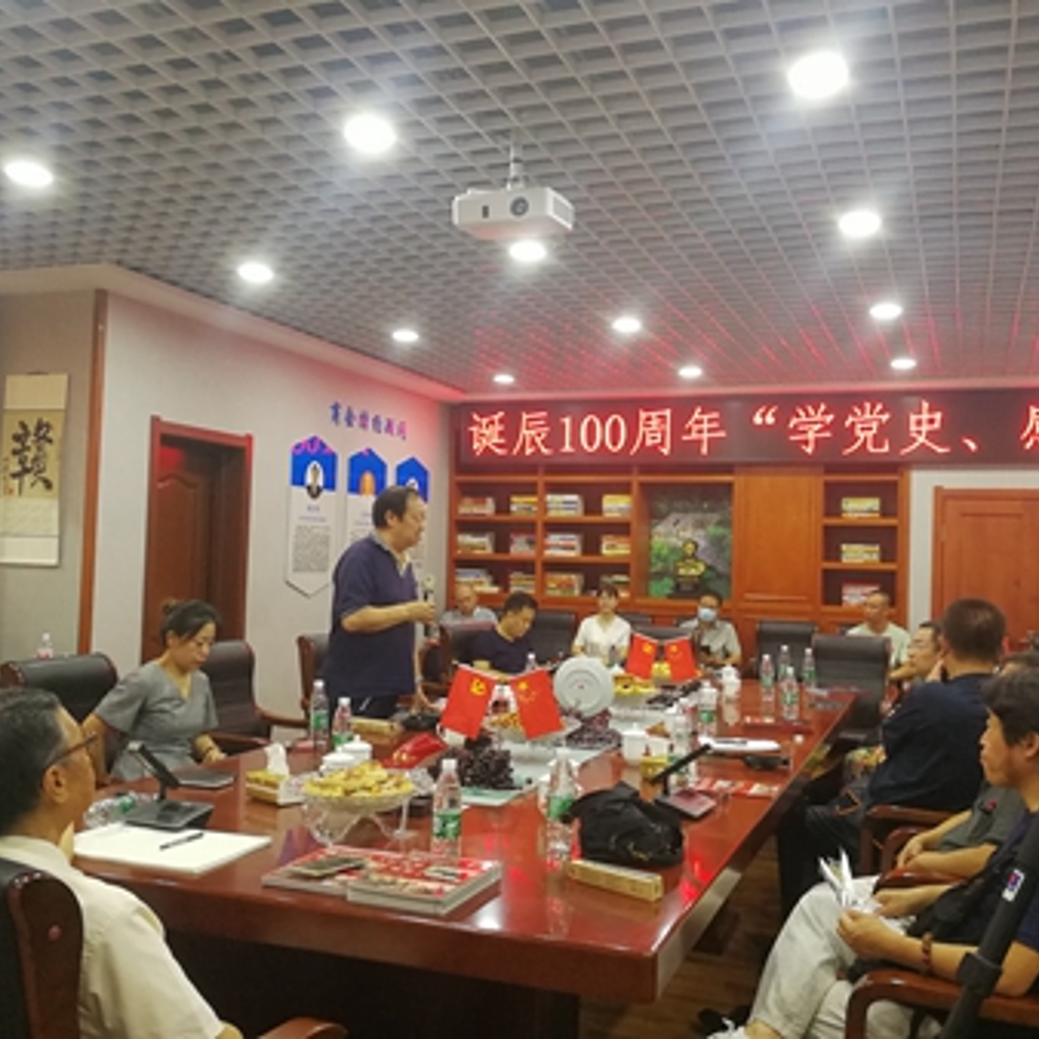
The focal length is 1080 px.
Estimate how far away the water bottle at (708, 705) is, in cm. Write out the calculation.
Edge pixels: (707, 679), (708, 737)
Actual span ≈ 21.9 cm
Span in pixels = √((708 − 707)² + (737 − 679)²) = 58 px
Depth = focal length × actual span / span in pixels = 1080 × 21.9 / 58 = 407.8 cm
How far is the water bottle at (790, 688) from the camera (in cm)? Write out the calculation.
Edge pixels: (787, 646), (787, 721)
Actual span ≈ 33.4 cm
Span in pixels = 721 − 646 = 75 px
Depth = focal length × actual span / span in pixels = 1080 × 33.4 / 75 = 481.0 cm
